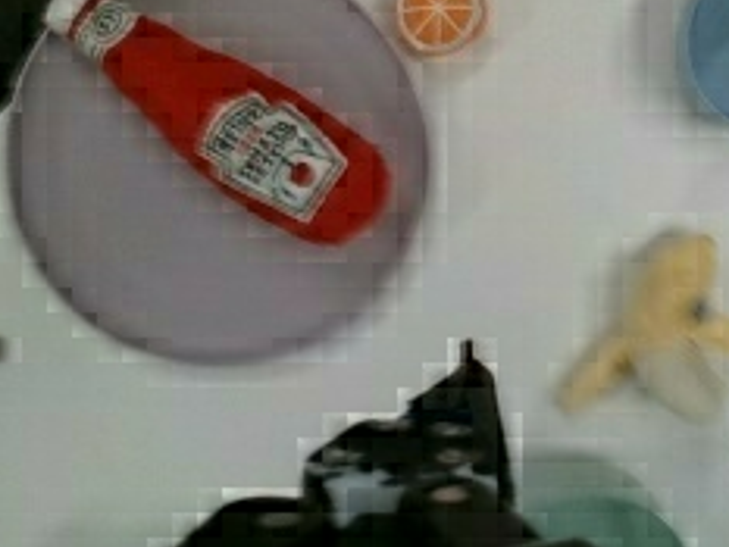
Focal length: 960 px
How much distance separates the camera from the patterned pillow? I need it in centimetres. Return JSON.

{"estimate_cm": null}

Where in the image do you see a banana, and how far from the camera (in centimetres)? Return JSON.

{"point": [664, 323], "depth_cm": 56.4}

